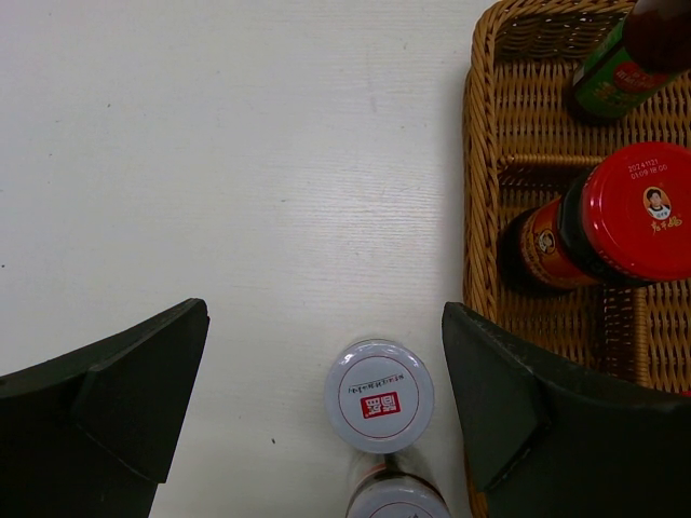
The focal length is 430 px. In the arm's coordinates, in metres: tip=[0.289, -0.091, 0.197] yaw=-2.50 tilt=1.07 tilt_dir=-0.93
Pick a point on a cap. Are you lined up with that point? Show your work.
Cap: pixel (378, 389)
Spot straight below the gripper: (336, 327)
Offset right in the image ≈ 0.026 m
Offset up in the image ≈ -0.036 m
Image right, in the arm's axes = (cos(yaw), sin(yaw)) = (cos(-2.50), sin(-2.50)) = (-0.801, -0.598)
Image up, in the arm's axes = (-sin(yaw), cos(yaw)) = (0.598, -0.801)
Move = offset right × image right + offset up × image up = 0.026 × (-0.801, -0.598) + (-0.036) × (0.598, -0.801) = (-0.042, 0.013) m
New position = tip + move = (0.289, -0.091) + (-0.042, 0.013) = (0.247, -0.078) m
Length of the move = √((-0.042)² + 0.013²) = 0.044 m
Lined up (within 0.02 m)? 0.044 ≥ 0.02, so no
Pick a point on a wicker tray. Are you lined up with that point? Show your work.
Wicker tray: pixel (588, 328)
Spot straight below the gripper: (336, 327)
Offset right in the image ≈ 0.190 m
Offset up in the image ≈ -0.001 m
Image right, in the arm's axes = (cos(yaw), sin(yaw)) = (cos(-2.50), sin(-2.50)) = (-0.801, -0.598)
Image up, in the arm's axes = (-sin(yaw), cos(yaw)) = (0.598, -0.801)
Move = offset right × image right + offset up × image up = 0.190 × (-0.801, -0.598) + (-0.001) × (0.598, -0.801) = (-0.153, -0.113) m
New position = tip + move = (0.289, -0.091) + (-0.153, -0.113) = (0.136, -0.204) m
Length of the move = √((-0.153)² + (-0.113)²) = 0.190 m
Lined up (within 0.02 m)? 0.190 ≥ 0.02, so no
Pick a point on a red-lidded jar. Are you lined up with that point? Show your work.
Red-lidded jar: pixel (618, 231)
Spot straight below the gripper: (336, 327)
Offset right in the image ≈ 0.132 m
Offset up in the image ≈ 0.038 m
Image right, in the arm's axes = (cos(yaw), sin(yaw)) = (cos(-2.50), sin(-2.50)) = (-0.801, -0.598)
Image up, in the arm's axes = (-sin(yaw), cos(yaw)) = (0.598, -0.801)
Move = offset right × image right + offset up × image up = 0.132 × (-0.801, -0.598) + 0.038 × (0.598, -0.801) = (-0.083, -0.109) m
New position = tip + move = (0.289, -0.091) + (-0.083, -0.109) = (0.206, -0.200) m
Length of the move = √((-0.083)² + (-0.109)²) = 0.137 m
Lined up (within 0.02 m)? 0.137 ≥ 0.02, so no
